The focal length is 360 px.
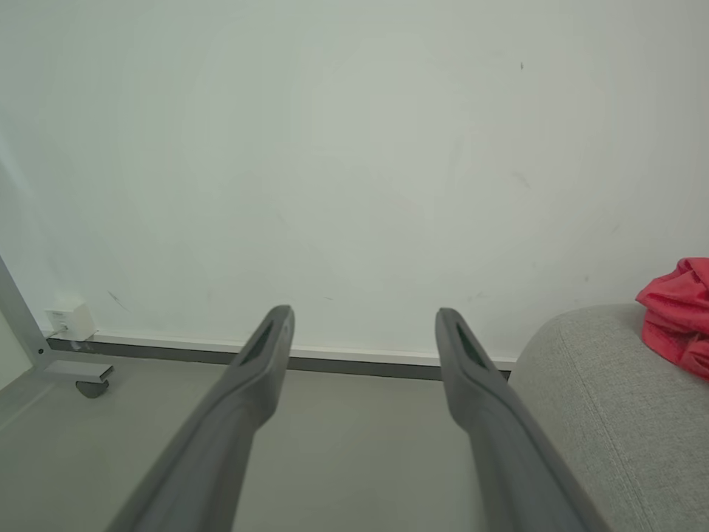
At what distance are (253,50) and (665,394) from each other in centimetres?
68.1

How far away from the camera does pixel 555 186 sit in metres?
0.571

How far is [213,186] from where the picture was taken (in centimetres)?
70.6

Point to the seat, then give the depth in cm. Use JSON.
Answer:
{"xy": [628, 429], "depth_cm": 25.7}

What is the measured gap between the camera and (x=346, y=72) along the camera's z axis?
0.574 meters

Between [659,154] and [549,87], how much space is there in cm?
19.5

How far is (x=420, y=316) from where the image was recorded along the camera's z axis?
728mm

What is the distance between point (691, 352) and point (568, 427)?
116 mm

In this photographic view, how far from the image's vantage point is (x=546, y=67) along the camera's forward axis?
51.1 centimetres

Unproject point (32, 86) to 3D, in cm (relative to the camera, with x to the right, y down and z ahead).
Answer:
(-61.0, -33.9, 70.5)

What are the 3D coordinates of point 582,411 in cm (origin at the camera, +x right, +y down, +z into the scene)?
(19.9, 12.7, 29.6)

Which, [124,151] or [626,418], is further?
[124,151]

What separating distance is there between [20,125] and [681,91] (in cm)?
115.6

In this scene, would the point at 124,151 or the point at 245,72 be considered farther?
the point at 124,151

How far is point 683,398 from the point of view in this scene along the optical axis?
10.09 inches

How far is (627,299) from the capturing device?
615mm

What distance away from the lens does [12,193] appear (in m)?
0.828

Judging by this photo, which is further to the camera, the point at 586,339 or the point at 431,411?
the point at 431,411
